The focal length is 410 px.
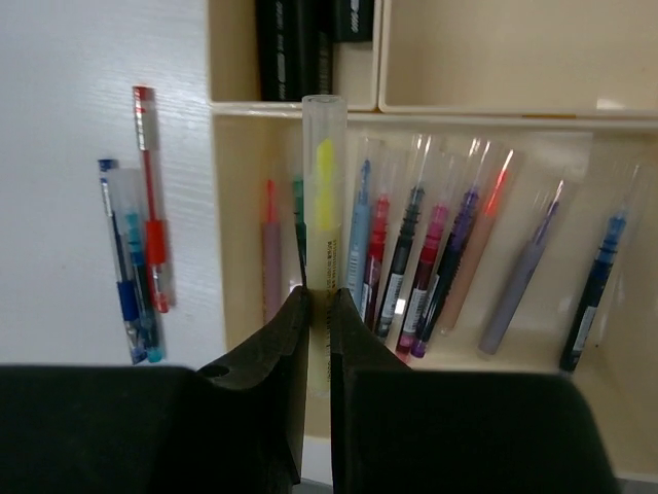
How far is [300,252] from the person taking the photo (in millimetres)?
253

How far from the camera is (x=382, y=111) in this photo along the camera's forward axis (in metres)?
0.17

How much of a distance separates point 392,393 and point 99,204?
29.5 cm

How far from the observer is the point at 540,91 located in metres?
0.22

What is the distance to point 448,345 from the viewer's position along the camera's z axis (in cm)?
26.4

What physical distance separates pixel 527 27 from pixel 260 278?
208mm

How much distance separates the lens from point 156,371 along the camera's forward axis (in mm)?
35

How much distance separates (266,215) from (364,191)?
0.06 m

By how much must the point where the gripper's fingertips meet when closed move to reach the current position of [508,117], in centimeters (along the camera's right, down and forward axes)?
(7.5, -7.0, 1.3)

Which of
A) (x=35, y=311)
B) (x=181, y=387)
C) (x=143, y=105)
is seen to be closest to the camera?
(x=181, y=387)

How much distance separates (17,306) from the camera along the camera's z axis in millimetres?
304

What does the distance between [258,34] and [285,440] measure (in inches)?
8.50

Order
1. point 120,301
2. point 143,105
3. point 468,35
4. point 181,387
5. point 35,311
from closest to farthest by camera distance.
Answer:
1. point 181,387
2. point 468,35
3. point 143,105
4. point 120,301
5. point 35,311

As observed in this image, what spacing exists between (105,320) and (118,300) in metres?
0.02

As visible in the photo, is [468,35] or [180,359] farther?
[180,359]

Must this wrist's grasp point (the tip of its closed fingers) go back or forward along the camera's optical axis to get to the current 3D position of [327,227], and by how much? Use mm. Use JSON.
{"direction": "back", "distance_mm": 21}

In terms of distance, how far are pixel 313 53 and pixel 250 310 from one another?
0.485 feet

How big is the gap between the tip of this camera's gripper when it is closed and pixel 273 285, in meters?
0.12

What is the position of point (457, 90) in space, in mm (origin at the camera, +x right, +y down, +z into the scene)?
(66, -85, 222)

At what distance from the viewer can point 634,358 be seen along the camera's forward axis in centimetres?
22.8

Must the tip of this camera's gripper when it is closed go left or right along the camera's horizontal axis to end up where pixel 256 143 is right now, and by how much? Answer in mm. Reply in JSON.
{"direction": "left", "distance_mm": 39}

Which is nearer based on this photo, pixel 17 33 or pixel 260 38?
pixel 260 38

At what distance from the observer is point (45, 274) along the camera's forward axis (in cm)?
29.4

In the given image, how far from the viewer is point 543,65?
21.4 cm

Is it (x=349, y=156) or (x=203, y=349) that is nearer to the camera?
(x=349, y=156)

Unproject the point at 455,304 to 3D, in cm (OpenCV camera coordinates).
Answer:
(7.3, 3.7, 25.1)

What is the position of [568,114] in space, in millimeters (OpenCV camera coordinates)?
(92, -52, 160)
